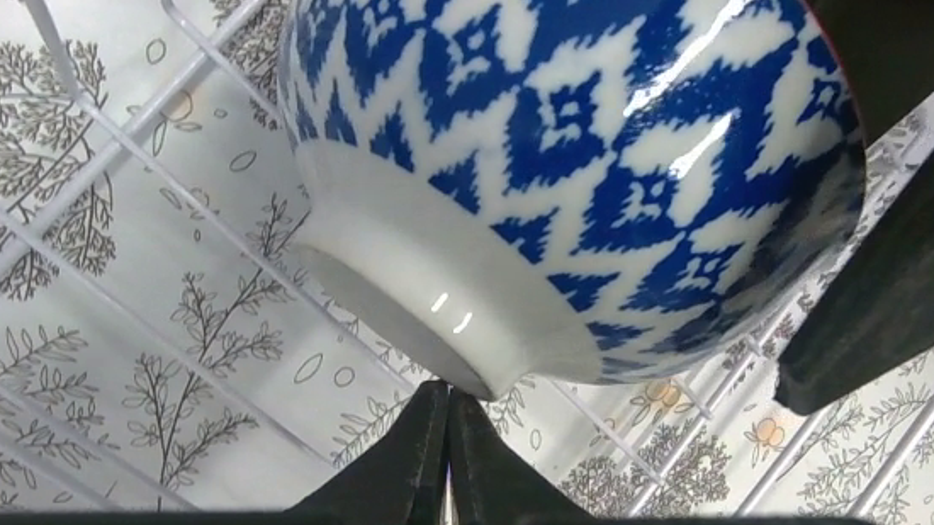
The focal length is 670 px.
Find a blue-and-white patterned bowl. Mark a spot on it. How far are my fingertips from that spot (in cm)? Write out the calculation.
Where the fingertips would meet: at (447, 399), depth ≈ 14.9 cm
Blue-and-white patterned bowl: at (574, 129), depth ≈ 8.4 cm
Forward = object depth - fingertip depth = 8.4 - 14.9 = -6.5 cm
Right of the fingertips ≈ 1.7 cm
Down from the fingertips ≈ -4.2 cm
Straight-line distance = √(forward² + right² + down²) = √((-6.5)² + 1.7² + (-4.2)²) = 7.9 cm
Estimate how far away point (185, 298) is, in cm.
18.7
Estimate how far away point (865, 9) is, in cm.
9.1
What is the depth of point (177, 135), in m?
0.179
